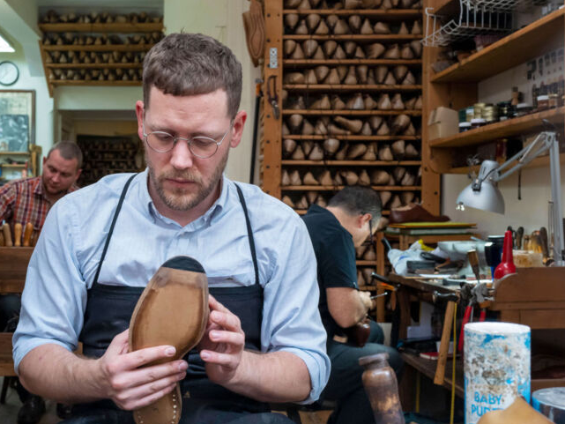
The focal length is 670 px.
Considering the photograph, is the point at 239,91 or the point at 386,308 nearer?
the point at 239,91

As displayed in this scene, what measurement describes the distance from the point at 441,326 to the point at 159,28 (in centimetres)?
690

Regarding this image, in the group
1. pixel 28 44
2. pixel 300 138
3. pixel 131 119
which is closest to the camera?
pixel 300 138

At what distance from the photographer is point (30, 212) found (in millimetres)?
4452

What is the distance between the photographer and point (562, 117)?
3.13m

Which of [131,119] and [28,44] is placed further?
[131,119]

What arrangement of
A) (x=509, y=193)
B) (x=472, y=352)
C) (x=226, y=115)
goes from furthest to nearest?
(x=509, y=193) → (x=226, y=115) → (x=472, y=352)

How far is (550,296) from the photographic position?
2.74 meters

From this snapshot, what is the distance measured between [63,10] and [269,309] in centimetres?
911

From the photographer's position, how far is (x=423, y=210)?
4667 mm

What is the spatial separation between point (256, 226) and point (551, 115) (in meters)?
2.07

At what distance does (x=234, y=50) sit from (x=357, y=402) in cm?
396

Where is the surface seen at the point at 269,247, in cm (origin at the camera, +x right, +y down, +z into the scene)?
(-3, 8, 157)

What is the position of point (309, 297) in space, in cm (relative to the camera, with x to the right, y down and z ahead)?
(6, 20, 156)

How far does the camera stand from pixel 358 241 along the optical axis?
11.6ft

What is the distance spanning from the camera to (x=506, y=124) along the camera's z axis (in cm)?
359

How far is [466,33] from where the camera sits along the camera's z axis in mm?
4282

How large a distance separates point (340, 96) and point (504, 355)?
452cm

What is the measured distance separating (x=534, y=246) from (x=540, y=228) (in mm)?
125

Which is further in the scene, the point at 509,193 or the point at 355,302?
the point at 509,193

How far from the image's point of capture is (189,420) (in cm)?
140

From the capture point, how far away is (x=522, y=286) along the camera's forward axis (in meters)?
2.70

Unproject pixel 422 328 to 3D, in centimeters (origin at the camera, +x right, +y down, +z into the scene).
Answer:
(76, 64, 377)
